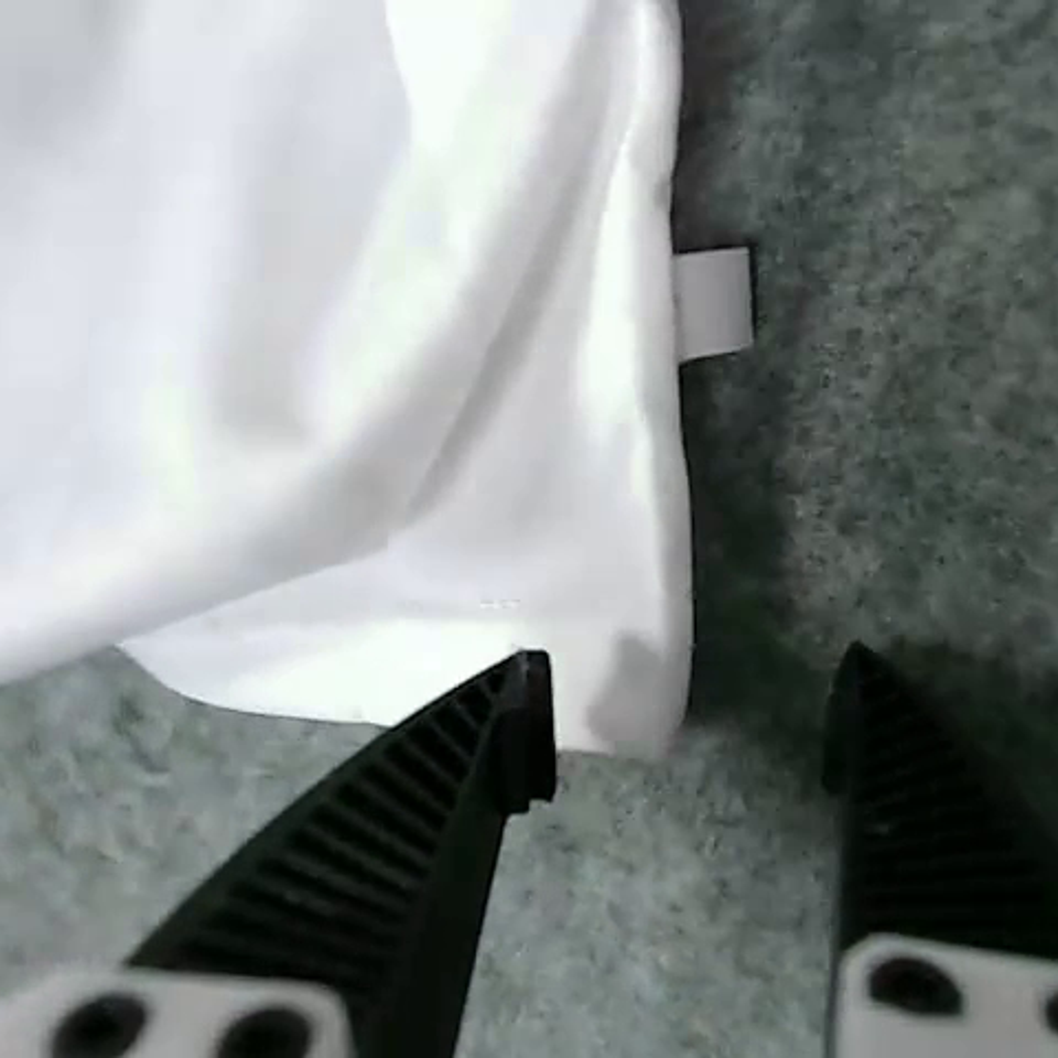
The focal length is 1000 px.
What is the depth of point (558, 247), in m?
0.164
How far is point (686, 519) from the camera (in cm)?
15.2
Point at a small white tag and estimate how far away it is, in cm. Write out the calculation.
Pixel: (710, 298)
Edges: (676, 306), (753, 303)
Size in pixels = sqrt((753 - 676)^2 + (306 - 303)^2) = 77 px
True size ≈ 1.2 cm
Distance = focal length * true size / size in pixels = 1000 * 1.2 / 77 = 15.6 cm
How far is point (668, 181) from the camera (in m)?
0.157
